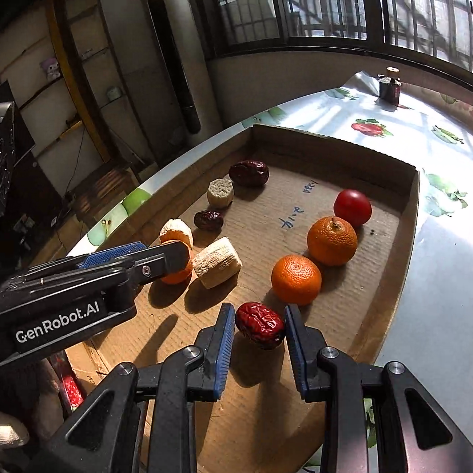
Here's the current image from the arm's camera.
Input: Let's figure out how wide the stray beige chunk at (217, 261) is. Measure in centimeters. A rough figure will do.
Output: 3cm
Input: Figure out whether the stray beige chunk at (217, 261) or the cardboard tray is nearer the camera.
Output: the cardboard tray
